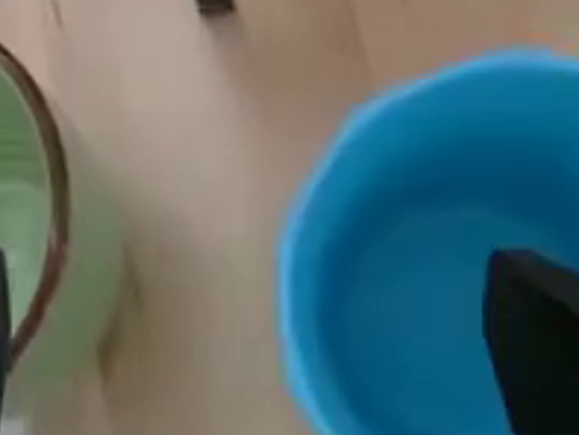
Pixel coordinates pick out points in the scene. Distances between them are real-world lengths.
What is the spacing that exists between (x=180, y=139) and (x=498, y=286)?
7.05 inches

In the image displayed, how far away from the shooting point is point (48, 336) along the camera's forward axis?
0.585ft

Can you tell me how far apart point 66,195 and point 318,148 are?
12.0 centimetres

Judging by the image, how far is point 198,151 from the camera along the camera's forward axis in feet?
0.908

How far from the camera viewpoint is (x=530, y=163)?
0.229m

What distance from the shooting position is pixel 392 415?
258 millimetres

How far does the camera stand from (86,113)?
27.9cm

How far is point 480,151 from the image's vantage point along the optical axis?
227mm

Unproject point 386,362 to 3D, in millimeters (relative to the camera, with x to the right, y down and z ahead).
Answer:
(24, 38, 261)

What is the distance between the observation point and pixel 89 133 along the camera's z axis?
0.278m

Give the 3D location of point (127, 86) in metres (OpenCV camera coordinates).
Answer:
(-0.049, -0.039, 0.281)

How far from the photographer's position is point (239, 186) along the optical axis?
27.5 centimetres

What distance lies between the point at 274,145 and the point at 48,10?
83 millimetres

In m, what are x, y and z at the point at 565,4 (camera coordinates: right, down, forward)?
(0.079, -0.062, 0.282)

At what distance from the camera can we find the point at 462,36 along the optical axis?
0.281 metres
